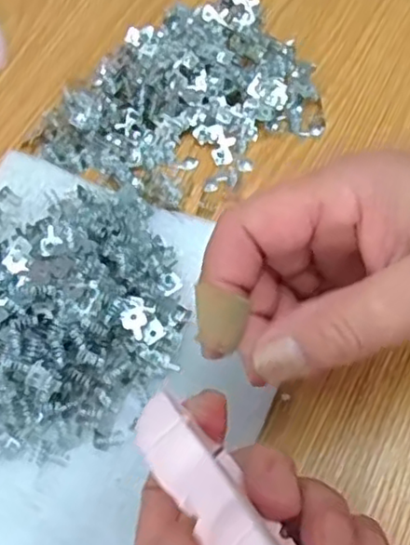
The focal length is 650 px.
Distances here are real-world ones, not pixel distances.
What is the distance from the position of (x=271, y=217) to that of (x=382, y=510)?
0.459ft

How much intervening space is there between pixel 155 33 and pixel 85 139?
0.085m

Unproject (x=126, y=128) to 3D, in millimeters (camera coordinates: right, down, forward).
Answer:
(-44, -81, 363)

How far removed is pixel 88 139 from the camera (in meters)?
0.364

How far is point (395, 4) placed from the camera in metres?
0.397

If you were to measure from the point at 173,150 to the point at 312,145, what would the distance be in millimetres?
77

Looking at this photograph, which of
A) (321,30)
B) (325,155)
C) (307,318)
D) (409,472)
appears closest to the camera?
(307,318)

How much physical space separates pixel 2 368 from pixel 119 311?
0.056 metres

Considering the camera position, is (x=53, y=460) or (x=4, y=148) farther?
(x=4, y=148)

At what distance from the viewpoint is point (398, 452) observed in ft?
0.905

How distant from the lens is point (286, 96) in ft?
1.182

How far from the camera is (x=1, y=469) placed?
287 mm

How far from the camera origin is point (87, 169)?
14.20 inches

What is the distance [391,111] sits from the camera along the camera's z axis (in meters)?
0.358

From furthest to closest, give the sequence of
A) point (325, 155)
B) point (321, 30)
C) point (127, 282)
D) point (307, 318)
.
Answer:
point (321, 30)
point (325, 155)
point (127, 282)
point (307, 318)

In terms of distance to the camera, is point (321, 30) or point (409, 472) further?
point (321, 30)

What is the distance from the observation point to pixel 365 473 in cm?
27.3

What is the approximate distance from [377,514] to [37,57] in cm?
32.8

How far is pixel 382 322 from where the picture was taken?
197 mm

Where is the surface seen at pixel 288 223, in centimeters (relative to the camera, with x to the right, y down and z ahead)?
(2.7, -1.6, 20.6)

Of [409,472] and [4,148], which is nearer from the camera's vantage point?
[409,472]

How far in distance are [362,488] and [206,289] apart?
122mm

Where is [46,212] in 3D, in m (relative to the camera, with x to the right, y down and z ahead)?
(-0.082, -0.031, 0.342)
